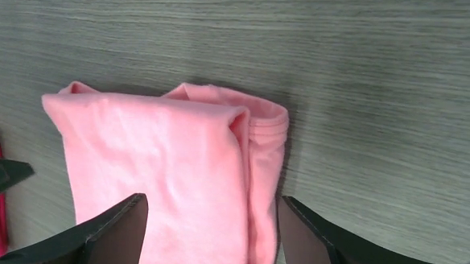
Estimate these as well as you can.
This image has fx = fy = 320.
### Follow the gripper's pointing line: does it get within 1 centimetre of the pink cloth seen at <198, 147>?
A: No
B: Yes
A

### What's the approach-axis offset to the pink cloth seen at <198, 147> from the fingertips?
A: 11.4 centimetres
B: 5.4 centimetres
C: 51.3 centimetres
D: 24.1 centimetres
B

